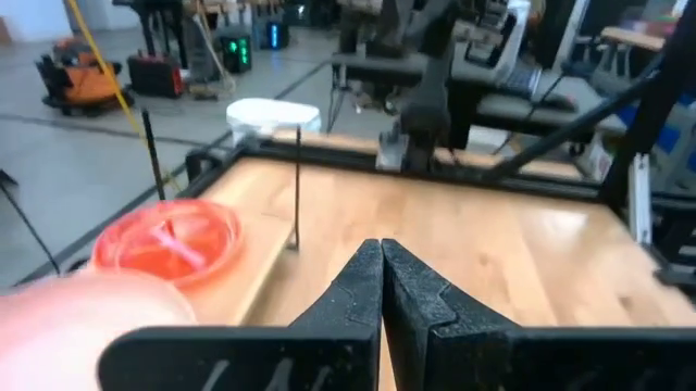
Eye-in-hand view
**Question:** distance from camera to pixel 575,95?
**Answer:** It's roughly 102.4 centimeters from the lens.

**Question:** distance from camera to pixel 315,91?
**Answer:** It's roughly 408.1 centimeters from the lens.

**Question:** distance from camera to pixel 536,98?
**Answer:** It's roughly 95.6 centimeters from the lens.

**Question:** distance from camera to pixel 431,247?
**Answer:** It's roughly 51.3 centimeters from the lens.

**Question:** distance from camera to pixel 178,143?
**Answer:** It's roughly 277.9 centimeters from the lens.

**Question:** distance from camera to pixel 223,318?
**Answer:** It's roughly 33.1 centimeters from the lens.

